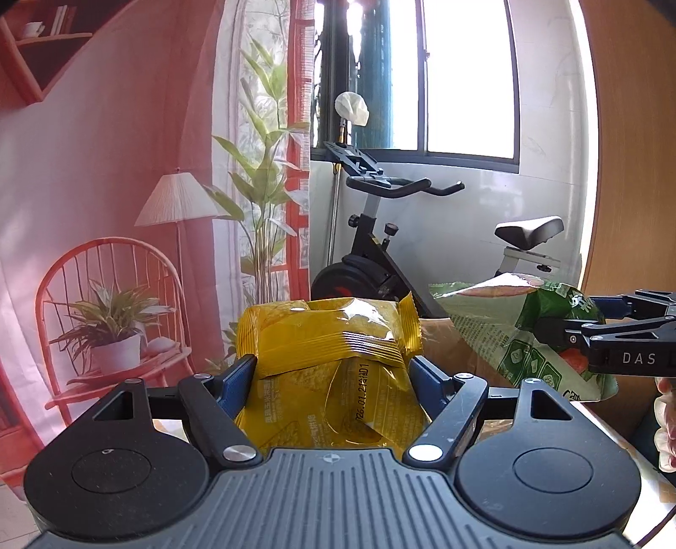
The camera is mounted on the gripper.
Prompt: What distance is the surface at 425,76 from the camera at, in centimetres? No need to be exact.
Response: 126 cm from the camera.

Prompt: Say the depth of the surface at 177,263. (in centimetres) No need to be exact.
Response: 72 cm or so.

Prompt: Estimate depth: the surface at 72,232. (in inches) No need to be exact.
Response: About 19 in.

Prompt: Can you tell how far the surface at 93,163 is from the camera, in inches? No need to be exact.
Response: Maybe 19 in.

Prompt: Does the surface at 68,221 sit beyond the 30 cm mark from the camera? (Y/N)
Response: Y

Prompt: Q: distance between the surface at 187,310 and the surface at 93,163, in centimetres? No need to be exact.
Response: roughly 45 cm

